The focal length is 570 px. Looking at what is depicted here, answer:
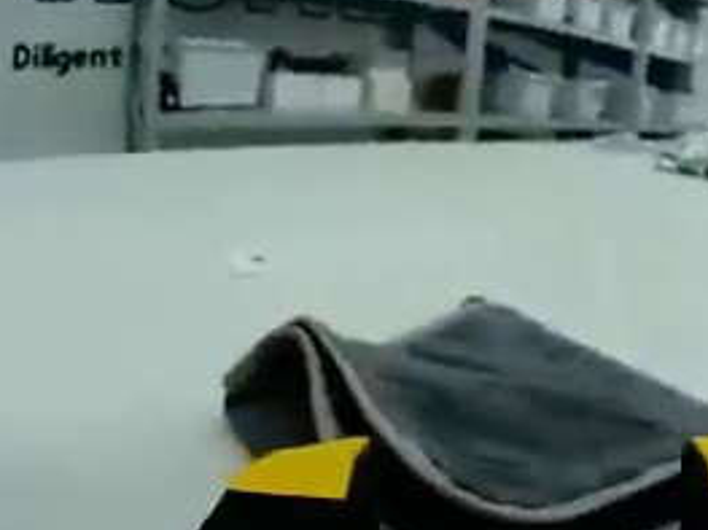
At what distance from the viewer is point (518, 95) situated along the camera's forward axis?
3054 mm

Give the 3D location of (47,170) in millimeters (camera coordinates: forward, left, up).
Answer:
(783, 483, 122)

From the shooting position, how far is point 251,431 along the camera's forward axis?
0.24 metres

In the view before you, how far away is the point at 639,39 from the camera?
3232 millimetres

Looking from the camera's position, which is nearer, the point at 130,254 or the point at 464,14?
the point at 130,254

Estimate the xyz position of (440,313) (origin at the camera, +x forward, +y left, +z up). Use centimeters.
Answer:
(38.5, -5.8, -3.3)

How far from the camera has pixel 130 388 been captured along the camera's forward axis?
0.28 m

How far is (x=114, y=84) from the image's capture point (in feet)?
7.76

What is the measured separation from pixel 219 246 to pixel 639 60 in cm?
364.6

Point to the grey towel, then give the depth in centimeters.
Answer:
[563,466], 16.3 centimeters

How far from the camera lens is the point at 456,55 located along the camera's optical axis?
128.88 inches

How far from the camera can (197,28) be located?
2.51 metres

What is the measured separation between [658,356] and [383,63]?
275.7 centimetres

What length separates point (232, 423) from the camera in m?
0.25

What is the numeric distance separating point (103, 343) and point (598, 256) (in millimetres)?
433

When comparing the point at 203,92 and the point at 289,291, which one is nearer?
the point at 289,291

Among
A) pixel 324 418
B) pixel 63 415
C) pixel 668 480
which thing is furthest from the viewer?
pixel 63 415

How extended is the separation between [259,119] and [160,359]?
6.962ft
